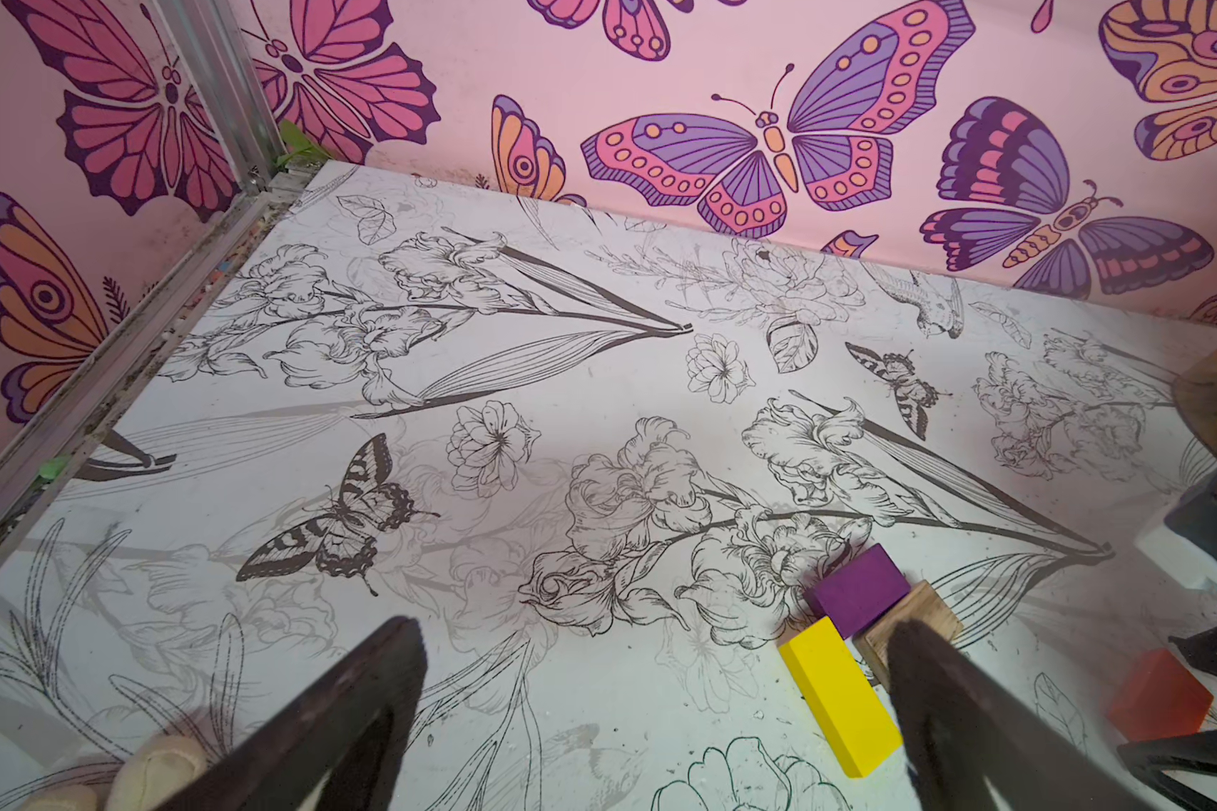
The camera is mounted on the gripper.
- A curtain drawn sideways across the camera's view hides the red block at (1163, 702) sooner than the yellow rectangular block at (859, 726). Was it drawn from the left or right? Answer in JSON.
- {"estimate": "right"}
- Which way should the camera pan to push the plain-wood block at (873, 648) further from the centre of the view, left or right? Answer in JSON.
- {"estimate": "left"}
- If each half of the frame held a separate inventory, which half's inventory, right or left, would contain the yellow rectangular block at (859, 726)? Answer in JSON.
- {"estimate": "right"}
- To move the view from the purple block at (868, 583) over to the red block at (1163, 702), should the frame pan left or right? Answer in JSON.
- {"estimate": "right"}
